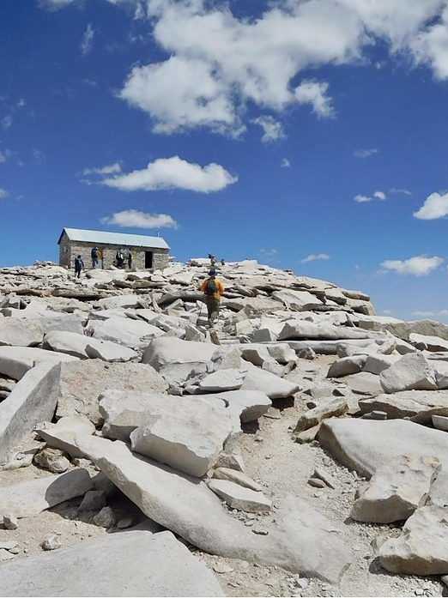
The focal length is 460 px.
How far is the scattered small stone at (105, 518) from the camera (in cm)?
273.6
